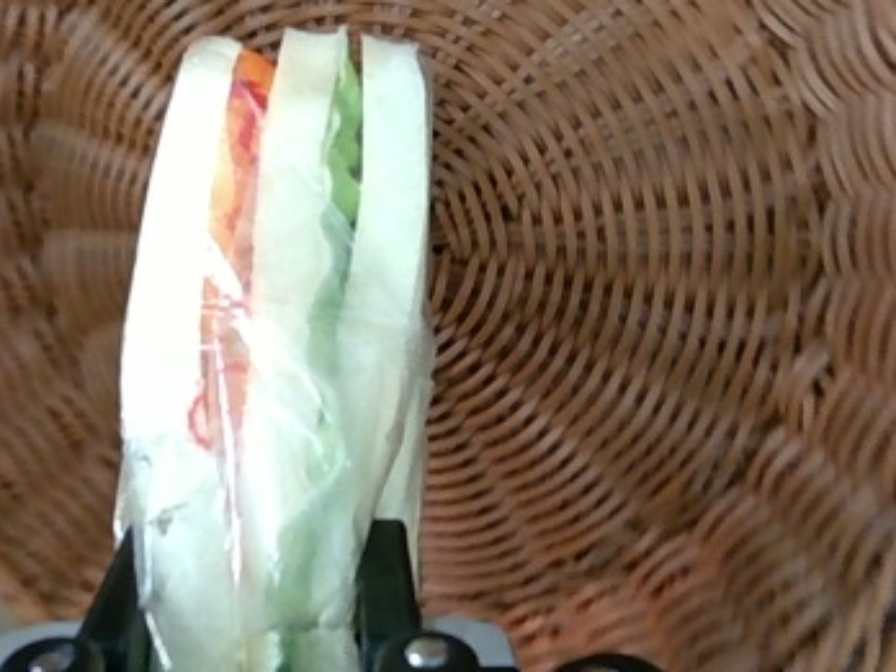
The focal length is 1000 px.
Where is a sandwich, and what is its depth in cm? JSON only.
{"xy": [271, 320], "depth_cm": 15.5}
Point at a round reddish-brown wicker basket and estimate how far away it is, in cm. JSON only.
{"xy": [735, 88], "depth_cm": 23.3}
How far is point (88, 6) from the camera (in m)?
0.289
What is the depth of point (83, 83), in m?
0.292
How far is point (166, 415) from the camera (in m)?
0.149
